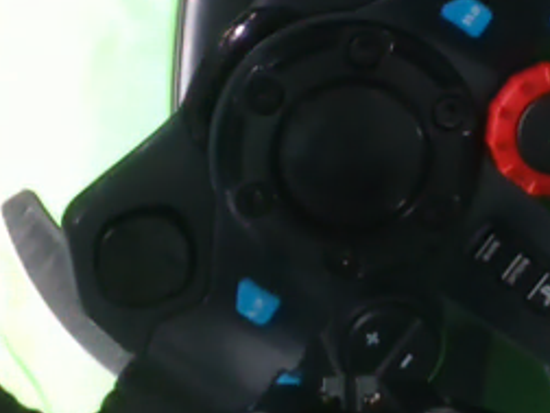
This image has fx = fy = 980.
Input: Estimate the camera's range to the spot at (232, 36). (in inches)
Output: 10.0 inches
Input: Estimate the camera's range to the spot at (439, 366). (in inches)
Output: 10.8 inches
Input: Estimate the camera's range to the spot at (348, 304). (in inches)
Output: 10.6 inches
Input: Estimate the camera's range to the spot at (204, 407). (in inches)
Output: 11.1 inches
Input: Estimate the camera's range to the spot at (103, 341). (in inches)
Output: 11.2 inches
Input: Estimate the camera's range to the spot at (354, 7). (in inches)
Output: 9.8 inches
